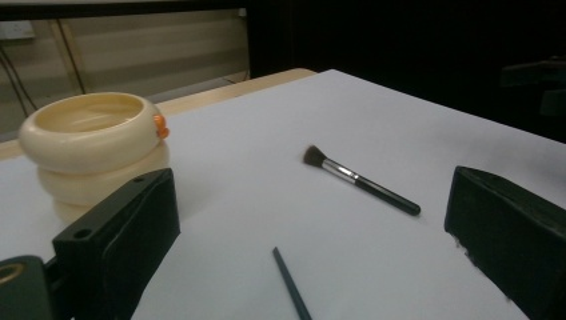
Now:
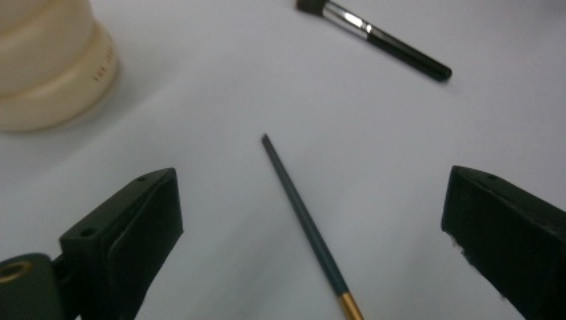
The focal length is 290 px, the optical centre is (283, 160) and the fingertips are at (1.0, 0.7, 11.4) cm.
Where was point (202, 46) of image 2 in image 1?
[233, 184]
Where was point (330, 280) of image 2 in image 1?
out of view
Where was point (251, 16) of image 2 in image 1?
[270, 166]
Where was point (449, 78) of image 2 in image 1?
[419, 212]
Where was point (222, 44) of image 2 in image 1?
[248, 183]
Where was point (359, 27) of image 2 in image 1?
[349, 175]
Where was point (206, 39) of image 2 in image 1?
[236, 179]
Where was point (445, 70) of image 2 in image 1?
[415, 207]
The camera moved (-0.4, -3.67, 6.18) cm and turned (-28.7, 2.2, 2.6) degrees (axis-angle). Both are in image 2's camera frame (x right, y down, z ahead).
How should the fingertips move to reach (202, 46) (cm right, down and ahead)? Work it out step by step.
Match in image 1: (233, 184)
Lens distortion: small, but the point shifts too little to triangulate reliably
Depth ≈ 23.7 cm
Right of the camera = (x - centre x) * depth / focal length = (202 - 283) * 23.7 / 290 = -6.6 cm
Down from the camera = (y - centre y) * depth / focal length = (46 - 160) * 23.7 / 290 = -9.3 cm
From the fingertips = (right, down, depth) - fingertips = (-6.6, -9.3, 23.7) - (1.0, 0.7, 11.4) = (-7.6, -10.0, 12.3) cm
Between the fingers? no
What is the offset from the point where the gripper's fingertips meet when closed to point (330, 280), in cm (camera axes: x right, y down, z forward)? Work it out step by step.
Match in image 1: out of view, so can't triangulate
Depth ≈ 15.9 cm
Right of the camera = (x - centre x) * depth / focal length = (330 - 283) * 15.9 / 290 = 2.6 cm
Down from the camera = (y - centre y) * depth / focal length = (280 - 160) * 15.9 / 290 = 6.6 cm
From the fingertips = (right, down, depth) - fingertips = (2.6, 6.6, 15.9) - (1.0, 0.7, 11.4) = (1.6, 5.9, 4.5) cm
Between the fingers? no
